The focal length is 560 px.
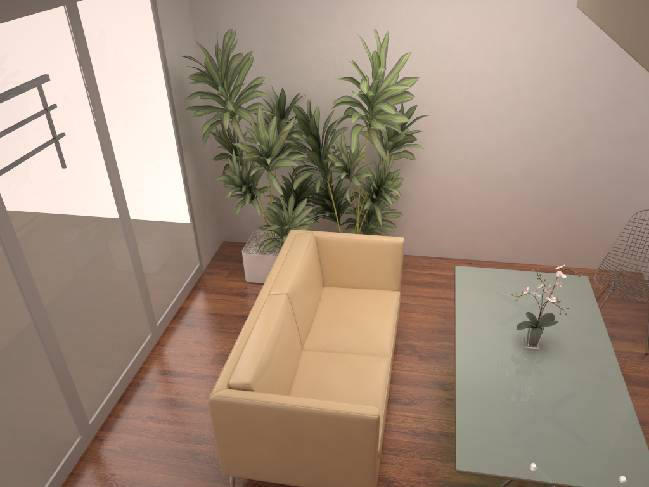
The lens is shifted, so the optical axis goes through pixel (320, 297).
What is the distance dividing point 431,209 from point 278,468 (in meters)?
2.95

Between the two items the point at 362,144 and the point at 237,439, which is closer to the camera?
the point at 237,439

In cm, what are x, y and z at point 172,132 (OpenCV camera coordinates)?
(-115, -129, 436)

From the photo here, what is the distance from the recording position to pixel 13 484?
2.93 metres

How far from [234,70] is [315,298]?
5.77 feet

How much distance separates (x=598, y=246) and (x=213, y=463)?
3788 millimetres

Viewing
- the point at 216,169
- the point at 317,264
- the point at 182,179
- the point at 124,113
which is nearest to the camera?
the point at 124,113

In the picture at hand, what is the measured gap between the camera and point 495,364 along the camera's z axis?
3295 millimetres

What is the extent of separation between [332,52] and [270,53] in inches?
20.1

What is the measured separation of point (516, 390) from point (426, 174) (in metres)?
2.40

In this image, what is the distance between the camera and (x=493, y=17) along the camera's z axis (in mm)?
4110

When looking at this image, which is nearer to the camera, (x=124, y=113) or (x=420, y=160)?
(x=124, y=113)

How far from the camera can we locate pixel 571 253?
5.07m

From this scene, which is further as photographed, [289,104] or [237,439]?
[289,104]

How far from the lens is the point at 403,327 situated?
449 centimetres

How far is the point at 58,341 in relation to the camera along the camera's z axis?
3.19 metres

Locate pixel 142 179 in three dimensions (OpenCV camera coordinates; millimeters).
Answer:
(-1260, -838, 3972)

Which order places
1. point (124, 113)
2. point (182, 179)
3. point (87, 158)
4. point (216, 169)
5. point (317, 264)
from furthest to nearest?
point (216, 169)
point (182, 179)
point (317, 264)
point (124, 113)
point (87, 158)

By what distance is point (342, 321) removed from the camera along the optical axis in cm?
390

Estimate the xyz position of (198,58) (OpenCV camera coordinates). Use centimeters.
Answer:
(-103, -201, 470)

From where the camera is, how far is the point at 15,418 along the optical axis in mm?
2896

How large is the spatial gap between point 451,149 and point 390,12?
1190 millimetres

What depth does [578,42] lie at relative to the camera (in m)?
4.10
